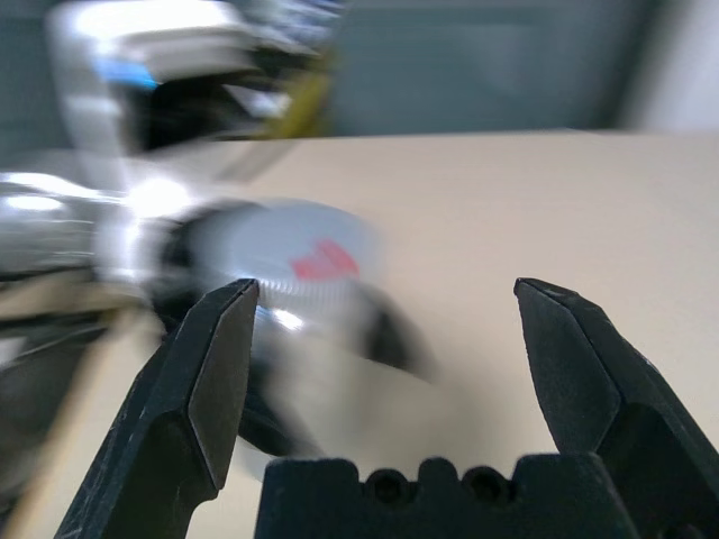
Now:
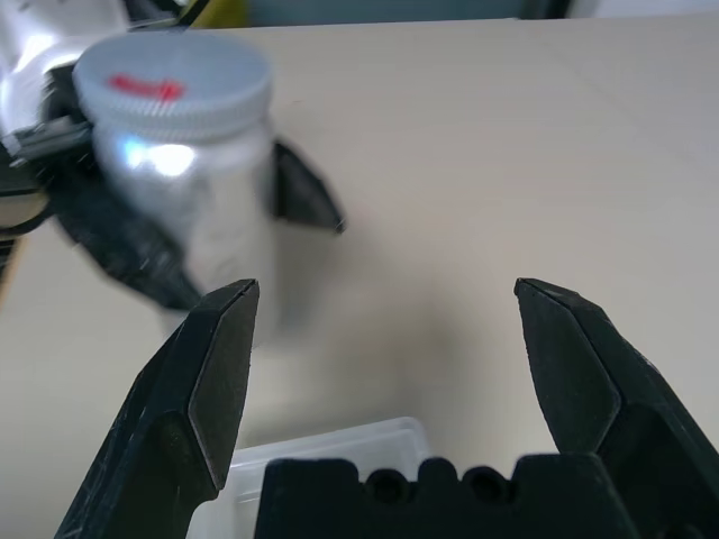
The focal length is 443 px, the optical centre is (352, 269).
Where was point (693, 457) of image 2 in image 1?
on the gripper
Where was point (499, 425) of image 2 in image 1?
out of view
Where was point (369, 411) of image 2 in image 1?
out of view
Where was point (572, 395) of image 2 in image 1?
on the gripper
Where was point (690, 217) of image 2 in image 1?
out of view
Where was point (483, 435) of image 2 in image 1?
out of view
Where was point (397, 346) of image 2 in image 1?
hidden
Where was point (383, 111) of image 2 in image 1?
[458, 220]
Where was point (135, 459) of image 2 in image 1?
on the gripper
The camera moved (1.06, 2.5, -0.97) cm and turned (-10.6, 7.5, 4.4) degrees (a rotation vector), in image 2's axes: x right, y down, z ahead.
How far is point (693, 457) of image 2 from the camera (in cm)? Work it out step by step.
Same point in image 1: it moves with the camera, so can't triangulate
Estimated depth ≈ 6.5 cm
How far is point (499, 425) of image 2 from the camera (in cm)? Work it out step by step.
Same point in image 1: out of view, so can't triangulate
Estimated depth ≈ 24.6 cm
